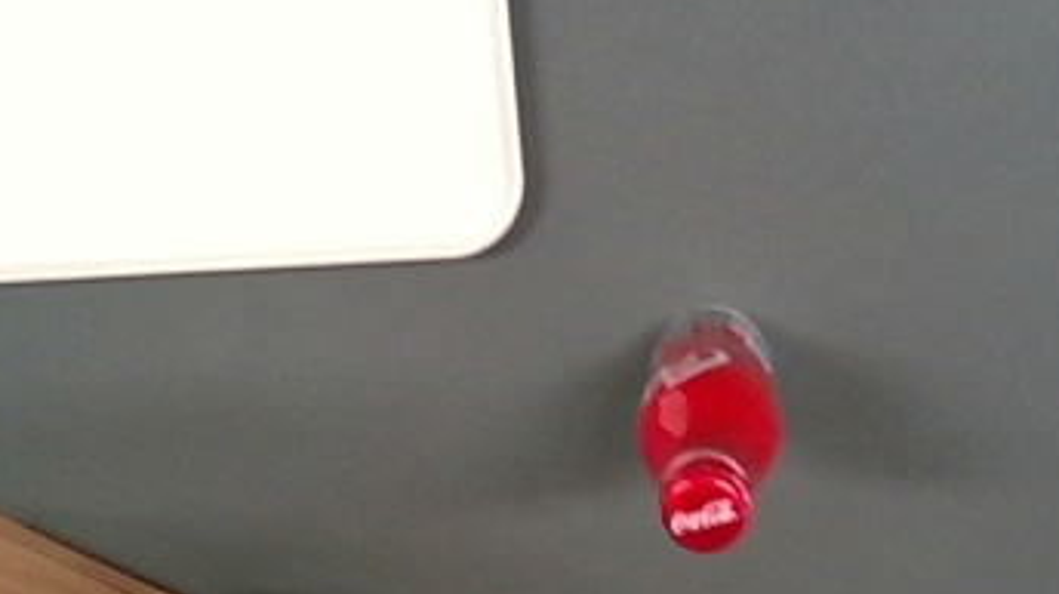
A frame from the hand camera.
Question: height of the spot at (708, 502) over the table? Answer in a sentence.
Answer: Relative to the table, the height of the spot at (708, 502) is 0.182 m.

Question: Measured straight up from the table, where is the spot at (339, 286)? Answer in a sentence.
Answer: Relative to the table, the height of the spot at (339, 286) is 0.000 m.

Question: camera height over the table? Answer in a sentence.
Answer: The lens's height over the table is 0.518 m.

